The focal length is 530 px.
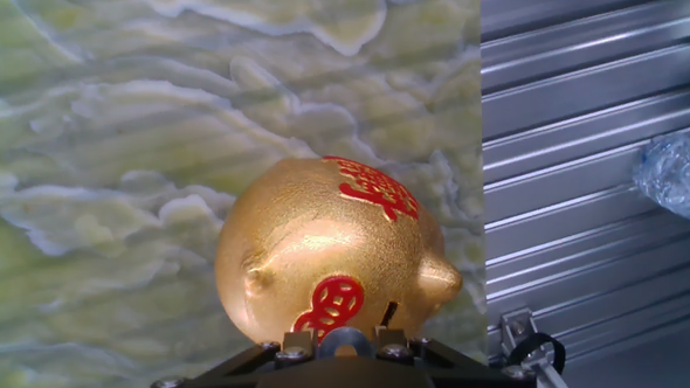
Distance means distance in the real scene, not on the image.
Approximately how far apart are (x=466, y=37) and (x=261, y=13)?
0.140 meters

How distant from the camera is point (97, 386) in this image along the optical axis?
428 mm

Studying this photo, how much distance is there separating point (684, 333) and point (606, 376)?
0.363ft

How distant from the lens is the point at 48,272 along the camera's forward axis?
0.372 meters

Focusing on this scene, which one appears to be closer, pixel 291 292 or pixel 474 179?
pixel 291 292

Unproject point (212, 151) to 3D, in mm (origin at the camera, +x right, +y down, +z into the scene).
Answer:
(-90, -29, 359)

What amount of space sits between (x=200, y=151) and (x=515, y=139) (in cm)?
24.0

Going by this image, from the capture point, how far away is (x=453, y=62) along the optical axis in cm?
37.0

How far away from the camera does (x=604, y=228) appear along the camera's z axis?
0.487 metres

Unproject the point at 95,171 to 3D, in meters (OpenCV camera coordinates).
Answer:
(-0.162, -0.015, 0.346)

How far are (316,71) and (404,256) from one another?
0.137 meters

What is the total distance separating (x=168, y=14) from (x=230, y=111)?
0.225 feet

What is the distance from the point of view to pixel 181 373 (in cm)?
44.2

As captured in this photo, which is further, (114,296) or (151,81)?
(114,296)

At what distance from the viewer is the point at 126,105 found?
0.331 metres

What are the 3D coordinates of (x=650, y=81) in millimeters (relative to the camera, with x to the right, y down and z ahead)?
(245, -90, 421)

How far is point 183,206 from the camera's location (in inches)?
14.66

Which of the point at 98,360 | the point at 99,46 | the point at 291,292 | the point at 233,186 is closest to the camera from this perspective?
the point at 291,292

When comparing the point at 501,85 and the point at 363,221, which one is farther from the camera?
the point at 501,85

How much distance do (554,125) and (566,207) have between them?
0.082 meters

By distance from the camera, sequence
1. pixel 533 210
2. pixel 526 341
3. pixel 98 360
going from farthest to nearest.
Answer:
1. pixel 526 341
2. pixel 533 210
3. pixel 98 360

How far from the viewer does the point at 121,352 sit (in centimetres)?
41.8

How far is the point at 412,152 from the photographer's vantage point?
0.396m
